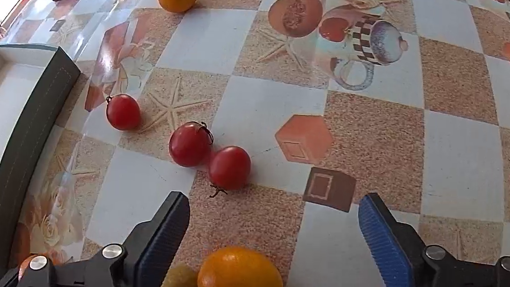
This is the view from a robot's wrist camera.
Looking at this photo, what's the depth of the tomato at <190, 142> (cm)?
about 13.8 cm

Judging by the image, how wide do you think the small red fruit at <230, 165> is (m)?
about 0.021 m

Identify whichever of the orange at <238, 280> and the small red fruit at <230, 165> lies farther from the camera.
the small red fruit

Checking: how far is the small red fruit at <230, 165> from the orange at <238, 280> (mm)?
about 55 mm

